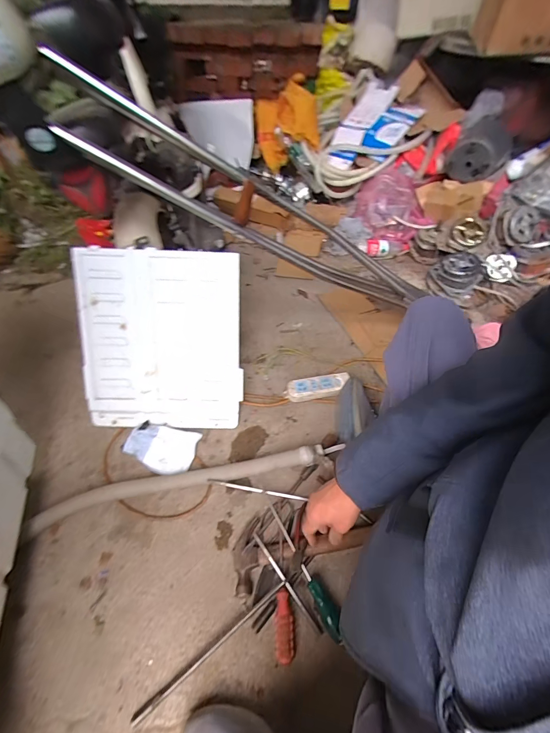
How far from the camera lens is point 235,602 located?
59.1 cm

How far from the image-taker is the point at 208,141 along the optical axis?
1.47m

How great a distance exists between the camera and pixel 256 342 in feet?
3.29

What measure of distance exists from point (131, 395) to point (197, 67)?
1.43 meters

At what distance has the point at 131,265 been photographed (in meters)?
0.71

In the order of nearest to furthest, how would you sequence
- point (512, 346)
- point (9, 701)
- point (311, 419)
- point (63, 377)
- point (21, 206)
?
point (512, 346), point (9, 701), point (311, 419), point (63, 377), point (21, 206)

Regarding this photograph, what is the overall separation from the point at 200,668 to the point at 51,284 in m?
1.19

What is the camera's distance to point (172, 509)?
69.6 centimetres

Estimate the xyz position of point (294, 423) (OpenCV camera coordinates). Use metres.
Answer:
(0.048, 0.140, 0.819)

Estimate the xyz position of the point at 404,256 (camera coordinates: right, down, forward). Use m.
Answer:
(0.487, -0.414, 1.258)

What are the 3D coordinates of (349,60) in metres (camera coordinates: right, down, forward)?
(0.306, -1.265, 1.384)

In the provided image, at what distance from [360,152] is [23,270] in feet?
4.49

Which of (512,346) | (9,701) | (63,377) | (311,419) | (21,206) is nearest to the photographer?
(512,346)

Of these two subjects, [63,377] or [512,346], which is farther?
[63,377]

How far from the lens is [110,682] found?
527mm

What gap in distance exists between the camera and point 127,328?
0.76 m

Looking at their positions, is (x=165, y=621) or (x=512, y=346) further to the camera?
(x=165, y=621)

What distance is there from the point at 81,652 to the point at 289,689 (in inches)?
13.50

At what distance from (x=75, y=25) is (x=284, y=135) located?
2.852 ft

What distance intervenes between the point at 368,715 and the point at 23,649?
587 mm

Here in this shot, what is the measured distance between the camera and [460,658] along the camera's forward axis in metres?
0.20

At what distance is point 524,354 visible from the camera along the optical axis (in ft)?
0.88

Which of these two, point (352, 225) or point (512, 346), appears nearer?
point (512, 346)
